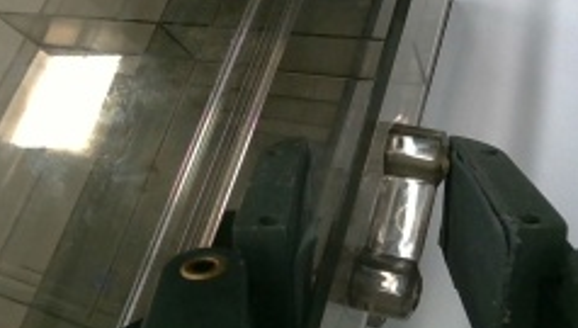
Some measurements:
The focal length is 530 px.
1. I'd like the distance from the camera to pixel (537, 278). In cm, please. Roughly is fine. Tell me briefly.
Estimated at 7 centimeters.
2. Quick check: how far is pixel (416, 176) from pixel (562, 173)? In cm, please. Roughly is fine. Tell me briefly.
It's about 10 centimeters.
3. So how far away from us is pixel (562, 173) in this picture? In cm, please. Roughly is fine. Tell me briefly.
Close to 17 centimeters.
